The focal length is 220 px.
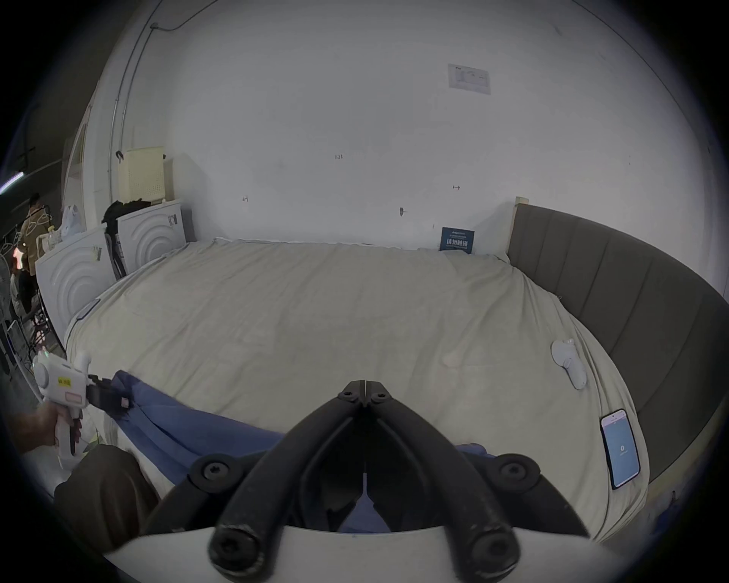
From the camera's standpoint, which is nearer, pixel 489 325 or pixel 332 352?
pixel 332 352

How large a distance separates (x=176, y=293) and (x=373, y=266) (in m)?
0.726

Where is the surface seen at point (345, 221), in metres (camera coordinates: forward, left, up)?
(1.150, 0.103, 0.386)

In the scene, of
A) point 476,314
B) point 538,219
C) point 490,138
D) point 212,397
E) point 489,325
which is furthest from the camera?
point 490,138

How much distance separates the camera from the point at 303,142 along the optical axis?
0.978 m

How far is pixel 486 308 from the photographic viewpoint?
51.2 cm

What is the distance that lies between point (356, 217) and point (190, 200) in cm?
139.3

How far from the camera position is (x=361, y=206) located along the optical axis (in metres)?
1.097

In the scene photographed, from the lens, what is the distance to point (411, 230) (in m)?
1.105

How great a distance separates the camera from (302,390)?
316 mm

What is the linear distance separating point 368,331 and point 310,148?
1.065 meters

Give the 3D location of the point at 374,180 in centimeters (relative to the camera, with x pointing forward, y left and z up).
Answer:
(102.3, -5.0, 57.6)

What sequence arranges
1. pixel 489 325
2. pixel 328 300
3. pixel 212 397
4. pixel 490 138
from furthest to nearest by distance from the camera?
pixel 490 138 → pixel 328 300 → pixel 489 325 → pixel 212 397

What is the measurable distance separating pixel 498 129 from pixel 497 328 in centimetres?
104.4

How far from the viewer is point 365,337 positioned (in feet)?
1.427

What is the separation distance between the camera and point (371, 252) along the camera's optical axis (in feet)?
3.120

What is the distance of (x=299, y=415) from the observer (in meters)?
0.277

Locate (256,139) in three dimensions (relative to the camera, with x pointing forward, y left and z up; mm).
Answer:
(994, 657, 924)

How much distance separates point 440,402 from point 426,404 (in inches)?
0.92

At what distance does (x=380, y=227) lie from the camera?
44.45 inches

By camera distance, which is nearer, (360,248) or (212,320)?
(212,320)

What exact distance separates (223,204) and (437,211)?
1389 millimetres

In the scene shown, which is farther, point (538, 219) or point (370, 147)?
point (370, 147)
